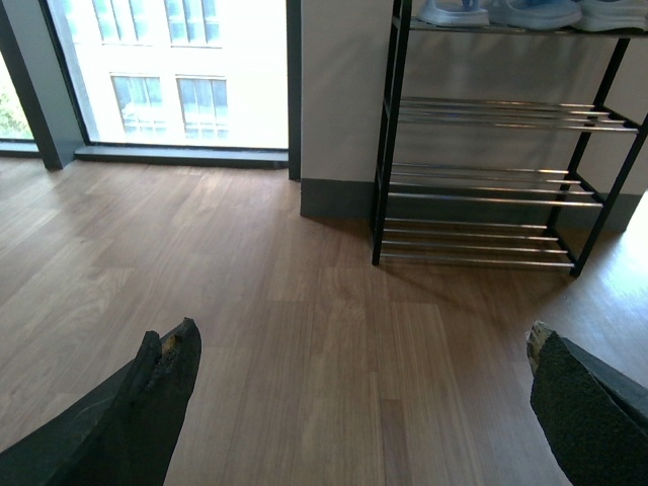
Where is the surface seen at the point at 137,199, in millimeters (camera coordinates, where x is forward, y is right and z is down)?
(1268, -587, -153)

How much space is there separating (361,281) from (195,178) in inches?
31.31

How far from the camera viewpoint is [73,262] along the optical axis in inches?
38.32

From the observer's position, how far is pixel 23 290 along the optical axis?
88.5 cm

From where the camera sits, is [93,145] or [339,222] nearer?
[339,222]

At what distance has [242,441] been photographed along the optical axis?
1.985 feet

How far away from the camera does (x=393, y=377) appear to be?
69.8 cm

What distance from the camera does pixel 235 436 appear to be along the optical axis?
2.004 ft

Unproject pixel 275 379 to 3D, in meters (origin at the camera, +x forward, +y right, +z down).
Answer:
(0.694, -0.082, 0.225)

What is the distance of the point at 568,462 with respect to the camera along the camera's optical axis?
8.4 centimetres

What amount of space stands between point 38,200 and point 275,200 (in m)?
0.74

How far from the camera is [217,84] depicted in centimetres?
146.5

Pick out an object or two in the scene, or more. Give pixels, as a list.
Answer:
- rack (486, 181)

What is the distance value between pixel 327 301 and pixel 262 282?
158mm

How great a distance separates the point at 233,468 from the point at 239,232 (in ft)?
2.11

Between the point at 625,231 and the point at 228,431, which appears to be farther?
the point at 625,231

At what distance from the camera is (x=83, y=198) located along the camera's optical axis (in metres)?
1.27

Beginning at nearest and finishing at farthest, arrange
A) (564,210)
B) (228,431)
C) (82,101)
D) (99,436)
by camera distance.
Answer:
1. (99,436)
2. (228,431)
3. (564,210)
4. (82,101)
